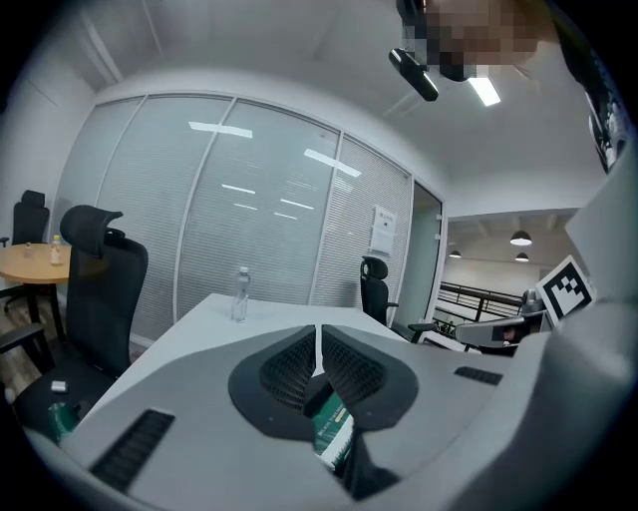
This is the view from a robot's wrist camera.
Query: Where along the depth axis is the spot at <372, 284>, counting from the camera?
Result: 105.7 cm
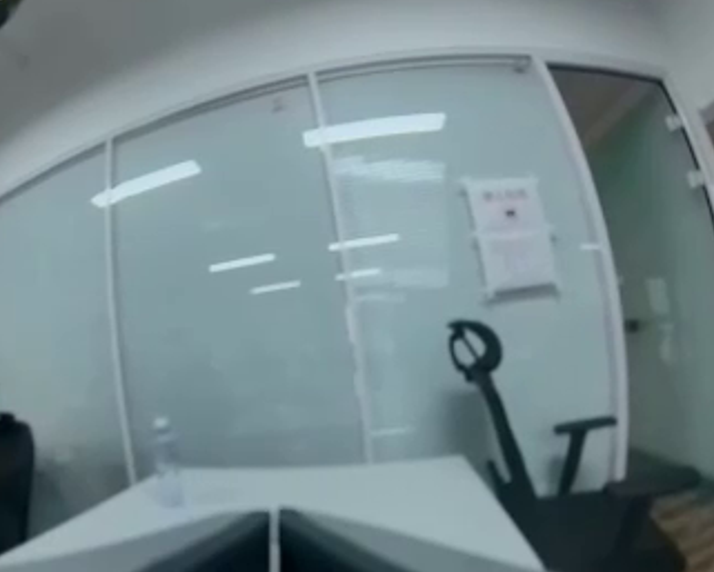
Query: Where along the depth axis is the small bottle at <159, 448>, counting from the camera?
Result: 66.4 cm
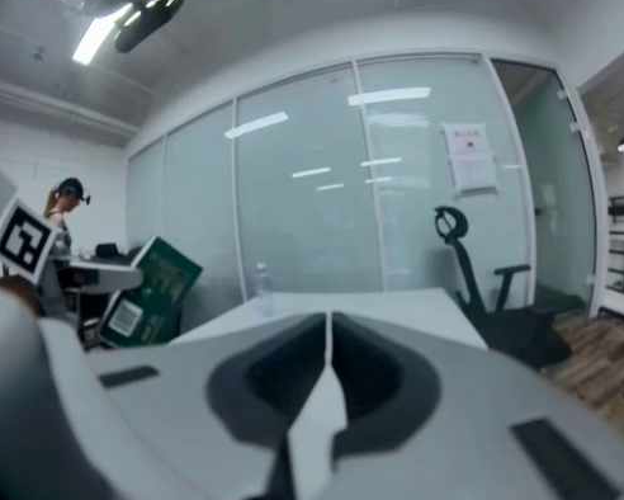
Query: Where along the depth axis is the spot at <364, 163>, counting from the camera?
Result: 113.6 cm
